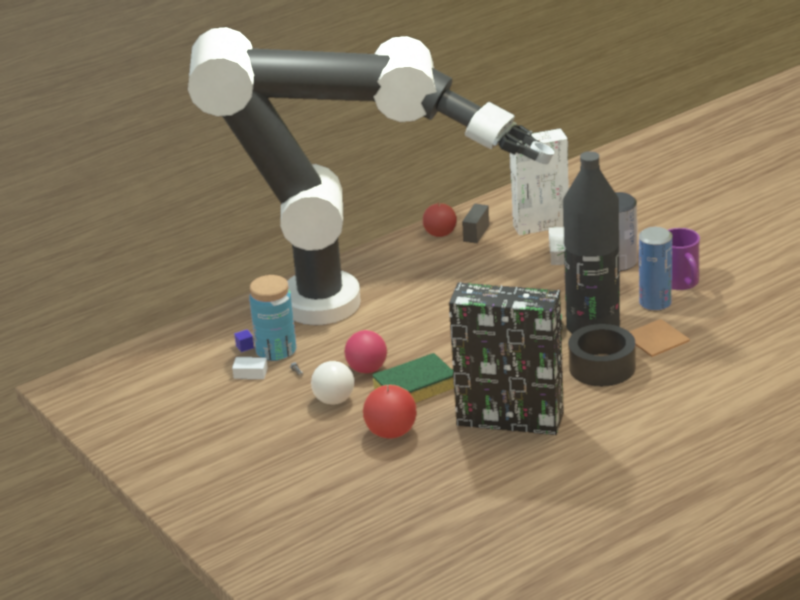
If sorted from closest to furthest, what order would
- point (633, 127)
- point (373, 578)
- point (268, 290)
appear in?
point (373, 578), point (268, 290), point (633, 127)

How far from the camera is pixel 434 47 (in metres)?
5.89

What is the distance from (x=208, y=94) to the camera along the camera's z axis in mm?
3201

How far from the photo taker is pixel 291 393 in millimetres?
3259

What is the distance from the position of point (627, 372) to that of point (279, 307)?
55.7cm

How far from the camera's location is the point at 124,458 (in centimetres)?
314.1

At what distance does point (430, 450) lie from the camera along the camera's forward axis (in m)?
3.11

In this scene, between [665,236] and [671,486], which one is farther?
[665,236]

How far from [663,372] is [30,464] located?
1605 mm

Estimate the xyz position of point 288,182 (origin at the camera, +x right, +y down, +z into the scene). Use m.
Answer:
(-0.178, -0.187, 3.306)

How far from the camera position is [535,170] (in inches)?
140.47

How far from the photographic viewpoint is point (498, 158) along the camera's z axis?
5305 mm

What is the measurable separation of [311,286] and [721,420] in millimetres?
723

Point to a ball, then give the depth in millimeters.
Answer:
(332, 382), 3184 millimeters

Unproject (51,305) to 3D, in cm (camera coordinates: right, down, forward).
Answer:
(-81.3, 1.3, 483.7)

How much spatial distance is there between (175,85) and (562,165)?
2425 mm

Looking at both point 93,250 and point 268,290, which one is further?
point 93,250

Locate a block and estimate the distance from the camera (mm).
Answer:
[475,223], 3592 mm

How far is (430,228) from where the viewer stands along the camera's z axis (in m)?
3.62
